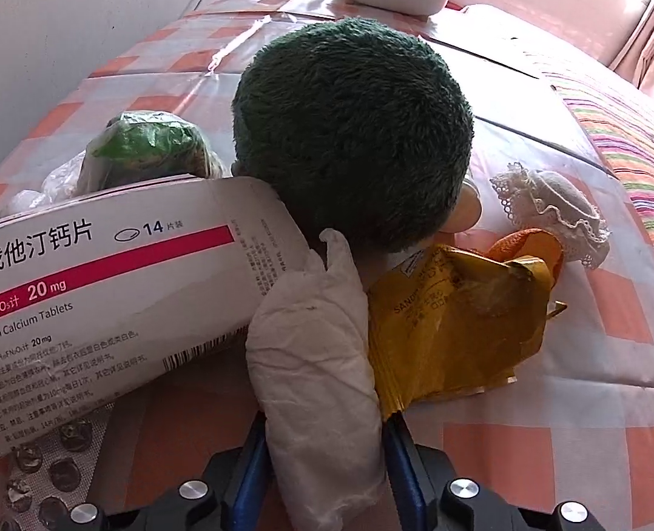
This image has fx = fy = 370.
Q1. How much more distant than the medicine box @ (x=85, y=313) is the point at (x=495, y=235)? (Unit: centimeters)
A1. 11.0 centimetres

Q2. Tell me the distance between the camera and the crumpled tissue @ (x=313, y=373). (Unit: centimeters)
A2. 9.7 centimetres

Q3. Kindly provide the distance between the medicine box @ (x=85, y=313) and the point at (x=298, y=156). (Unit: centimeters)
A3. 8.7 centimetres

